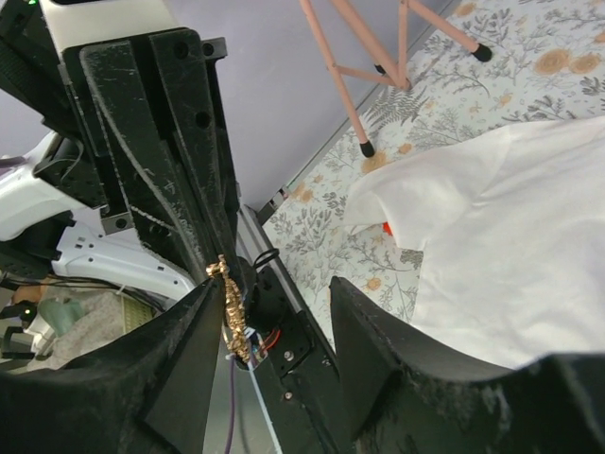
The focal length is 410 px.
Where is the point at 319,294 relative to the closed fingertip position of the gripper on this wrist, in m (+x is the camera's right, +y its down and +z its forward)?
(0.035, 0.081, 0.467)

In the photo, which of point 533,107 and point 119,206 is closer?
point 119,206

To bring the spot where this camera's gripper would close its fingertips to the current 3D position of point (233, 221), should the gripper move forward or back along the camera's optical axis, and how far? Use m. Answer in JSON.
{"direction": "forward", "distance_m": 0.073}

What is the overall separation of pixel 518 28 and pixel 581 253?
0.367 metres

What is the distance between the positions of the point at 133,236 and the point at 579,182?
52.0cm

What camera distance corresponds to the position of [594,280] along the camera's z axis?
1.256ft

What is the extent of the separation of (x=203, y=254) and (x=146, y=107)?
7.1 centimetres

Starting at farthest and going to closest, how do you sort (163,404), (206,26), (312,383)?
(206,26) > (312,383) > (163,404)

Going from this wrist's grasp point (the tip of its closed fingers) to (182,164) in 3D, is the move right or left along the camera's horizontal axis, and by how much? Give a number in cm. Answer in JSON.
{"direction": "left", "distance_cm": 4.4}

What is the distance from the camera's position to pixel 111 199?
21.6 cm

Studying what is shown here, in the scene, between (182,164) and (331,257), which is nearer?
(182,164)

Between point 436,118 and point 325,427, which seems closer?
point 325,427

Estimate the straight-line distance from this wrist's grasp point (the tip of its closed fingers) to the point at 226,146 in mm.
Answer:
97

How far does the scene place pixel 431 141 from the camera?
2.004 feet

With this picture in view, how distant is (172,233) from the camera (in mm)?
200

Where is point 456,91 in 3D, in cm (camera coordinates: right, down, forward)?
(22.8, -20.2, 62.4)

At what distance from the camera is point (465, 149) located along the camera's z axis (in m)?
0.550

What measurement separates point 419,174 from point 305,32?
37.5cm

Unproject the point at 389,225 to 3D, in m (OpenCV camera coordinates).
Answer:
(0.106, -0.002, 0.513)

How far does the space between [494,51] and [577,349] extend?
438 millimetres

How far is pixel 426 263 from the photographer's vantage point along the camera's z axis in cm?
48.4

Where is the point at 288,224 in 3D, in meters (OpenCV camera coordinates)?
(-0.027, -0.004, 0.745)

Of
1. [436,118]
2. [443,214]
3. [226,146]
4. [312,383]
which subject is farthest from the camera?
[436,118]

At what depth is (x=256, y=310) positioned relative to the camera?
0.613m

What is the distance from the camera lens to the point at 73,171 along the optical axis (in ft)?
0.971

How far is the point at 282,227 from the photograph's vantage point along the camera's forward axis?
2.480ft

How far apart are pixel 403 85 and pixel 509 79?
0.550ft
